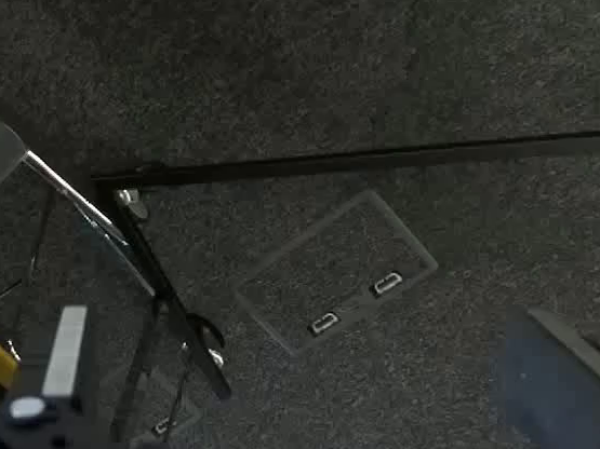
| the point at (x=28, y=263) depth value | 1.45 meters |
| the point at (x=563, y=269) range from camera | 1.48 meters |
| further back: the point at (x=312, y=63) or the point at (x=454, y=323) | the point at (x=454, y=323) |
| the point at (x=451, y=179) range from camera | 1.40 meters |
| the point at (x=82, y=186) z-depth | 1.34 meters |
